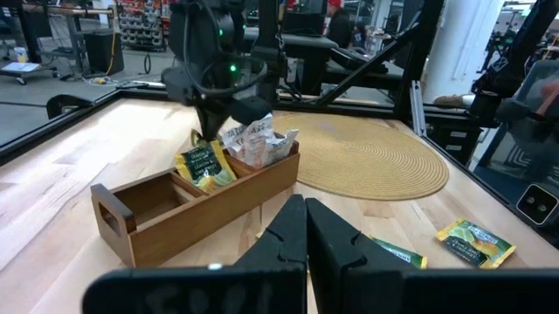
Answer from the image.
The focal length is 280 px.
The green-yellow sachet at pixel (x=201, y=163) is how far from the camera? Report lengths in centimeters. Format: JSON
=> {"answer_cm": 34.4}
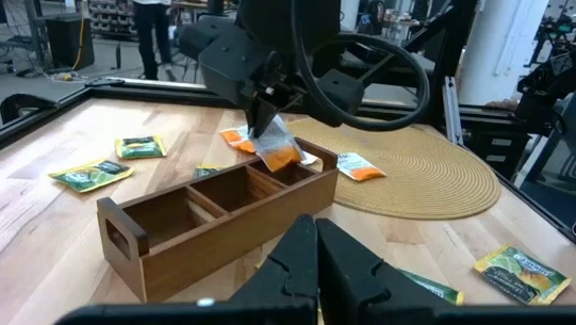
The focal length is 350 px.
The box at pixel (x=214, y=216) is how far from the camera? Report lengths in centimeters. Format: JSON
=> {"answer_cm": 31.3}
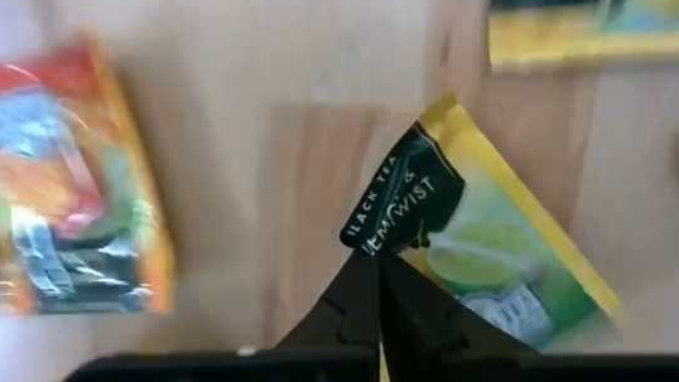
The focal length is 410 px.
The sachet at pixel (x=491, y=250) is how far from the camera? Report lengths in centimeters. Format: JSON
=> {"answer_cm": 10.6}
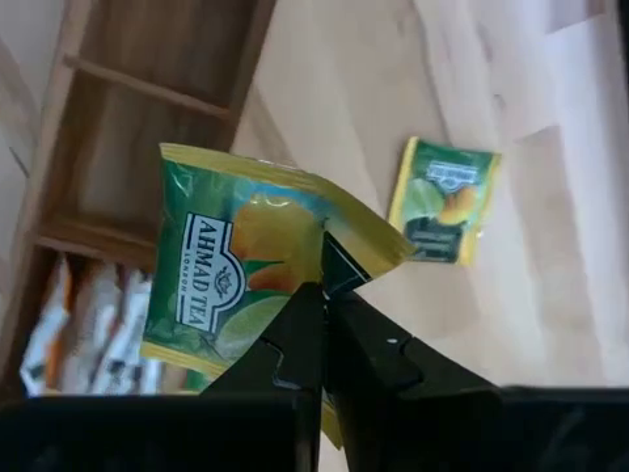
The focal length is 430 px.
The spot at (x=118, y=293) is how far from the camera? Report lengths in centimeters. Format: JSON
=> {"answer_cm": 17.9}
